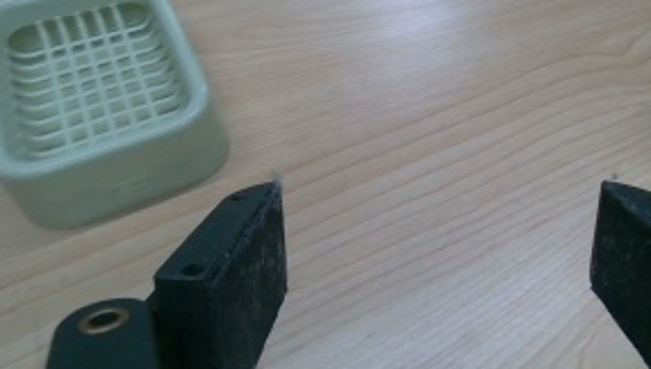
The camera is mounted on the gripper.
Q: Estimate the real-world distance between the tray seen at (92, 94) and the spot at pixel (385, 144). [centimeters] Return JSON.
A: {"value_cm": 13.2}
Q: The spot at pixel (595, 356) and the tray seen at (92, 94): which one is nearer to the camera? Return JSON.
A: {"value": "spot at pixel (595, 356)"}
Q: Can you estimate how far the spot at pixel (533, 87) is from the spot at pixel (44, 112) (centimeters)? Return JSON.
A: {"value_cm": 23.1}
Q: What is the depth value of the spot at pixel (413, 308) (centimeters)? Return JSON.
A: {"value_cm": 18.3}
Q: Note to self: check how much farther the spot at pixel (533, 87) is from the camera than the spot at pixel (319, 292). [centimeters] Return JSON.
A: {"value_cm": 6.0}
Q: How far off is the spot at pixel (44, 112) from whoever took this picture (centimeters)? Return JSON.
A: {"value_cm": 22.7}
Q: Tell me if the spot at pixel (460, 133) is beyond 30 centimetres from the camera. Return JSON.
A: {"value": false}
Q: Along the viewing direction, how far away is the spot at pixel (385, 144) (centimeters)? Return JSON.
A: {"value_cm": 23.1}
